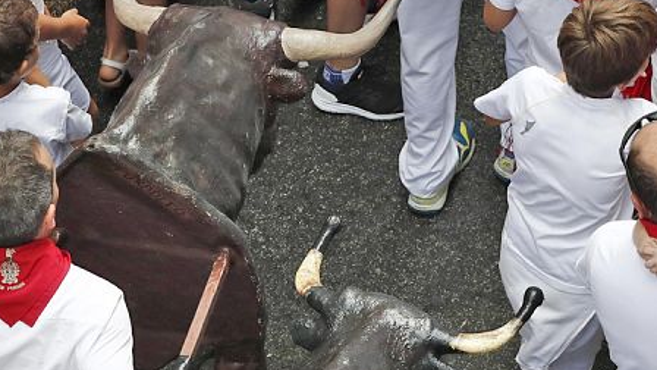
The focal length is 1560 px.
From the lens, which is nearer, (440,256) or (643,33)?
(643,33)

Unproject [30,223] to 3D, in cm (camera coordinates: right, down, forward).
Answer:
(-69, 9, 364)

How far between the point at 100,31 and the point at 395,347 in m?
3.34

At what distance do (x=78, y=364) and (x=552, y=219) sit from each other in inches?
59.4

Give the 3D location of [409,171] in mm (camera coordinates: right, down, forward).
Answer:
(306, -52, 5863)

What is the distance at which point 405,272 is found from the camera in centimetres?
575

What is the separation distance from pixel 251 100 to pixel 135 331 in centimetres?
67

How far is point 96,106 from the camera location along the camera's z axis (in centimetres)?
608

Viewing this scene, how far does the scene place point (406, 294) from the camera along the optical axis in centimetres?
568

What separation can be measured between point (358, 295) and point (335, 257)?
76.4 inches

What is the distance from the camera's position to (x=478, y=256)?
580cm

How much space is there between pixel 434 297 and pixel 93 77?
6.02ft

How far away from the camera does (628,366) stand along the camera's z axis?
4151mm

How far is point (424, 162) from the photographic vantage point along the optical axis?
19.1ft

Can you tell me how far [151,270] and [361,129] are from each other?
2.48m

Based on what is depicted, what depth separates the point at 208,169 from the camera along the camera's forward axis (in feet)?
13.0

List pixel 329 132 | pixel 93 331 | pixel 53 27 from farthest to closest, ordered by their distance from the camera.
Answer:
1. pixel 329 132
2. pixel 53 27
3. pixel 93 331

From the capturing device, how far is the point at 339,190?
239 inches

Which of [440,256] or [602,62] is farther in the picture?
[440,256]

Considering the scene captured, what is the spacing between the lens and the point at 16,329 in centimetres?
367

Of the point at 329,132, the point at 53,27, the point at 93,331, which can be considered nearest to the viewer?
the point at 93,331

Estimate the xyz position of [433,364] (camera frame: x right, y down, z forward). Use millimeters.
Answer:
(254, 435, 3789)

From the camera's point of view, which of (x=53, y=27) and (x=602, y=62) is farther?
(x=53, y=27)
